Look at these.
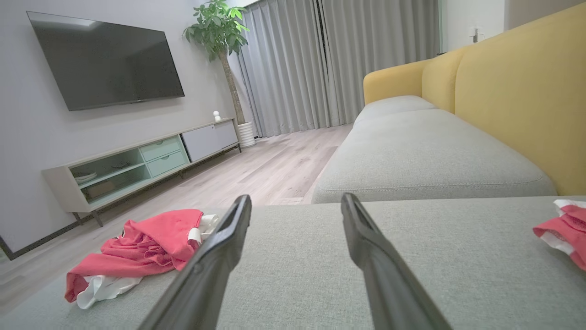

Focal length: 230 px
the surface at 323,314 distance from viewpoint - 0.2 m.
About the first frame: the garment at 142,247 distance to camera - 0.3 m.
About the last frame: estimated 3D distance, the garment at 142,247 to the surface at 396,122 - 1.1 m.
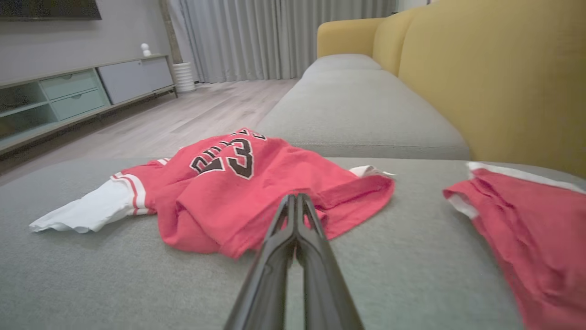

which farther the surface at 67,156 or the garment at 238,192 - The surface at 67,156.
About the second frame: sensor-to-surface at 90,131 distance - 1.9 m.
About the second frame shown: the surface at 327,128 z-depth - 0.6 m.
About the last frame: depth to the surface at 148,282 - 0.2 m.
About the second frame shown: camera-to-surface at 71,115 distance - 1.7 m.
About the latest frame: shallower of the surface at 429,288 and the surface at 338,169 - The surface at 429,288.
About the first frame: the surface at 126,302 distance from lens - 0.3 m.
